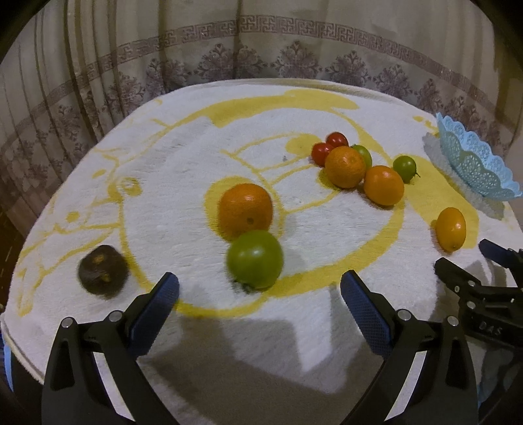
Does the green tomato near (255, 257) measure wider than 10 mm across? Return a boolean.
true
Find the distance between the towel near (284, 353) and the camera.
about 96 mm
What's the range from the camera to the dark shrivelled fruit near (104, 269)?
about 102 mm
